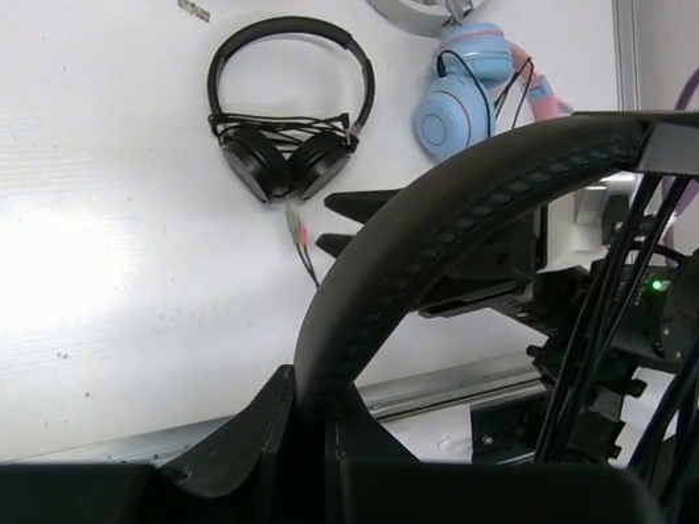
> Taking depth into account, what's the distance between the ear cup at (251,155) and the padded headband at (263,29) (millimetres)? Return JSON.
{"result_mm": 139}
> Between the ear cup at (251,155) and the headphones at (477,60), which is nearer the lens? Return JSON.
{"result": "ear cup"}
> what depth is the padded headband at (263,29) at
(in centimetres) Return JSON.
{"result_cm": 48}
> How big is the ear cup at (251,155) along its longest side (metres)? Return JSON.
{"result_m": 0.07}
